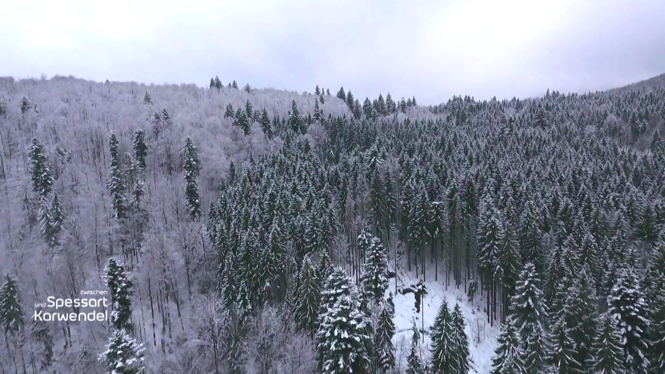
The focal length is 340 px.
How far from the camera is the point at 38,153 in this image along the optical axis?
219ft

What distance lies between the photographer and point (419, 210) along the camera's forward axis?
58625 mm

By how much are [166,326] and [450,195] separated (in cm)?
5052

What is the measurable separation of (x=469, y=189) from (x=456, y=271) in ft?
49.9

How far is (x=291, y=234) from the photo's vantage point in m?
54.8

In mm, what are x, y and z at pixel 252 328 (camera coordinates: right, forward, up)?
(-10572, 44938, -18602)

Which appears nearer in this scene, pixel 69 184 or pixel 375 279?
pixel 375 279

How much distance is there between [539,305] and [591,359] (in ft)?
20.0

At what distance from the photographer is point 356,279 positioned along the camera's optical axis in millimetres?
57938

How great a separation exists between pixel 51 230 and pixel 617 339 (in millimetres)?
76725

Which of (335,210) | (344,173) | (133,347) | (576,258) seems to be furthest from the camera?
(344,173)

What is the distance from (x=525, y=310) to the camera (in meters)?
36.6

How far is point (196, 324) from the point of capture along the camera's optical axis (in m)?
47.4

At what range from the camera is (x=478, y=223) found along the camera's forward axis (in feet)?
185

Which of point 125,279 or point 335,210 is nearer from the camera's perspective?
point 125,279

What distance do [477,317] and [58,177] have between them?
3466 inches

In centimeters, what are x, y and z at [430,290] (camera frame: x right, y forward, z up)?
(1628, 5681, -1725)

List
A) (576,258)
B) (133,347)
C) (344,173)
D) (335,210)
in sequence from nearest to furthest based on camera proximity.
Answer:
(133,347) < (576,258) < (335,210) < (344,173)

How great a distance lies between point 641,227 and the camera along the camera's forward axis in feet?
165

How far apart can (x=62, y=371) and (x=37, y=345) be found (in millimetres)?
5635

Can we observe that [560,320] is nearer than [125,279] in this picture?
Yes

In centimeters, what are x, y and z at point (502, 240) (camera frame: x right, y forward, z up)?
(2295, 4612, -726)

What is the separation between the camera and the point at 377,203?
6475cm
